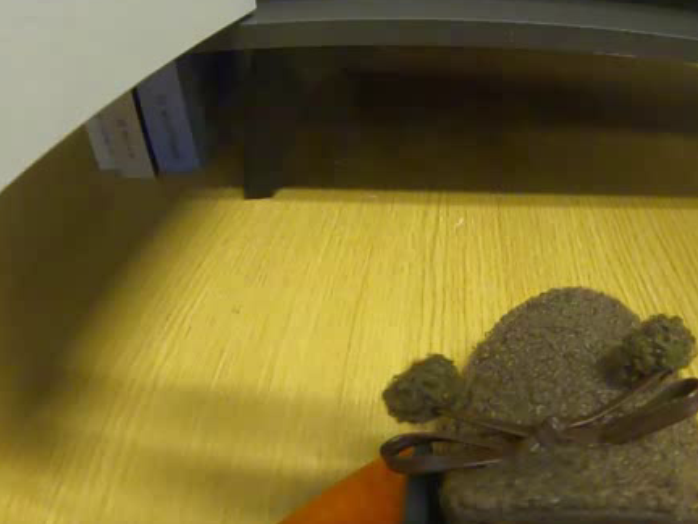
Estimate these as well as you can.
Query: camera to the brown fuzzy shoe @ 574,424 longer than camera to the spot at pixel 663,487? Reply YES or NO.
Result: YES
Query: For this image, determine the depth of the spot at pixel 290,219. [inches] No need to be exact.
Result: 12
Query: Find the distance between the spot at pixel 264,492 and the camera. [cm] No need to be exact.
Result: 18
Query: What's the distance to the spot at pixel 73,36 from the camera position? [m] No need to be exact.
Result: 0.12
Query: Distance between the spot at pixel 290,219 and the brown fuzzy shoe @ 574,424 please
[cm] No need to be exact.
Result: 23
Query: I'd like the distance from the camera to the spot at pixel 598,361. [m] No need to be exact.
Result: 0.13
